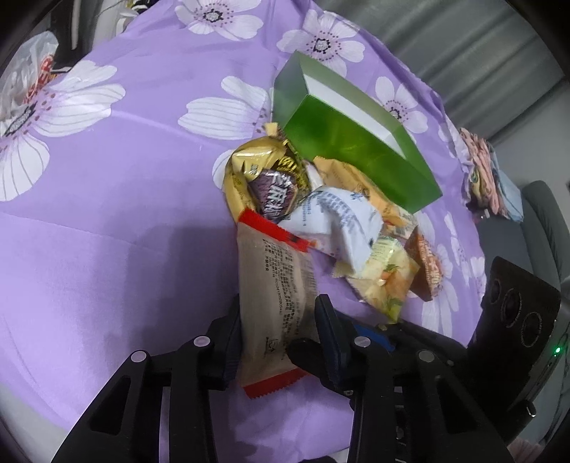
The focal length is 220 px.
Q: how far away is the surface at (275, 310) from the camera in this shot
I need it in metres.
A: The surface at (275, 310) sits about 0.102 metres away.
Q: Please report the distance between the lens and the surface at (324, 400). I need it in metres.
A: Looks like 0.116 metres.
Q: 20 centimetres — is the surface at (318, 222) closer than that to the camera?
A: yes
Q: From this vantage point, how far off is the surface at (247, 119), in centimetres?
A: I'd say 20.0 centimetres.
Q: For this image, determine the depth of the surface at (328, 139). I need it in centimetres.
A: 19.6 centimetres, roughly.
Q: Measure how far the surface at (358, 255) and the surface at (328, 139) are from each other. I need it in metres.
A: Approximately 0.125 metres.
